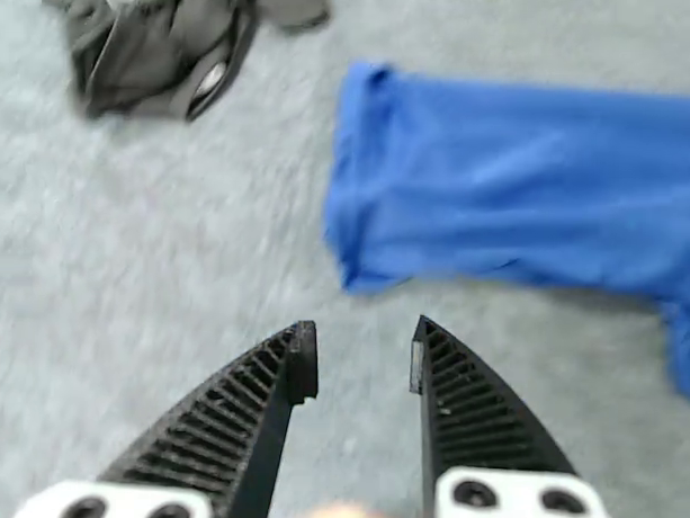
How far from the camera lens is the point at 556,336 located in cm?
30.0

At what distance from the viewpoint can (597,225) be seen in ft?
0.984

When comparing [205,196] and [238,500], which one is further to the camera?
[205,196]

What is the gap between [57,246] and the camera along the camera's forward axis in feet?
1.139

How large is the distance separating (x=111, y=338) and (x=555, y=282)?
278mm

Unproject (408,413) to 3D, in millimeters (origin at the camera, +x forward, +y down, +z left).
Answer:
(297, 89, -36)

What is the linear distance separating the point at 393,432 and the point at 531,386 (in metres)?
0.083

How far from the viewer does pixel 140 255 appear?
0.340 m

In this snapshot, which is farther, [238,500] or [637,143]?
[637,143]

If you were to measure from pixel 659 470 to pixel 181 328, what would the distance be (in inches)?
11.19

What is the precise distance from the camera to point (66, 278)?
0.341m

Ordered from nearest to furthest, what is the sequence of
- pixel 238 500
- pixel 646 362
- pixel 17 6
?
pixel 238 500
pixel 646 362
pixel 17 6

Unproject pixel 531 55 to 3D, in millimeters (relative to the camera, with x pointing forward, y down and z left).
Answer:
(347, -137, -126)

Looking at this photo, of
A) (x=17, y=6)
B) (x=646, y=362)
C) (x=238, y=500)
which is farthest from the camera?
(x=17, y=6)

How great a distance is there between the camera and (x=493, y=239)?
0.993 ft

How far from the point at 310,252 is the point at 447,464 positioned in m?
0.250

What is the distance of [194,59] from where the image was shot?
1.157 ft

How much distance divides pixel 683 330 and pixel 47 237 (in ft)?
1.314

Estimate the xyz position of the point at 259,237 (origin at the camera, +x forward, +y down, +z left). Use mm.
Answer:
(334, -14, 56)

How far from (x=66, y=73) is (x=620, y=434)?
1.432 ft

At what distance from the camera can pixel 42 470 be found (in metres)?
0.315

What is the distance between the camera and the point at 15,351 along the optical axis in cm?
33.4
